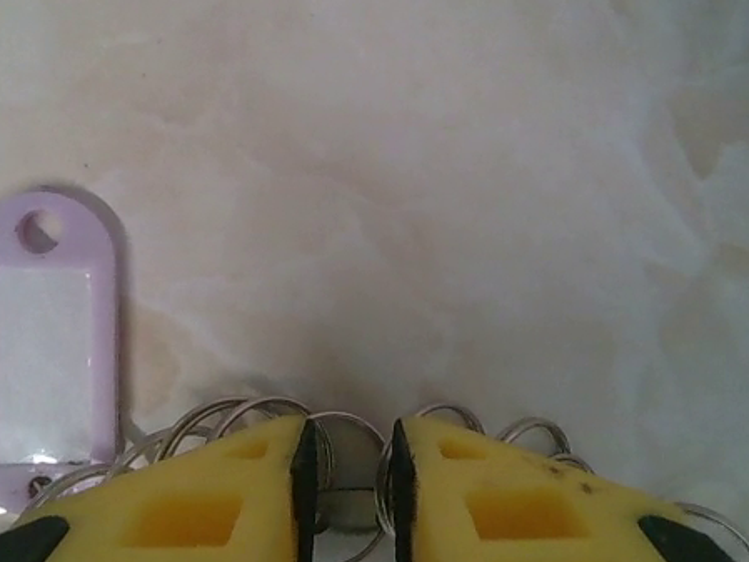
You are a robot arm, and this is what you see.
Question: In tool terms, how much left/right and up/down until the tool tip points at the lilac tag @ <37, 344>?
Answer: 4.9 cm left, then 0.9 cm up.

Question: How far must the end effector move forward until its tips are level with the lilac tag @ <37, 344>?
Answer: 1.2 cm.

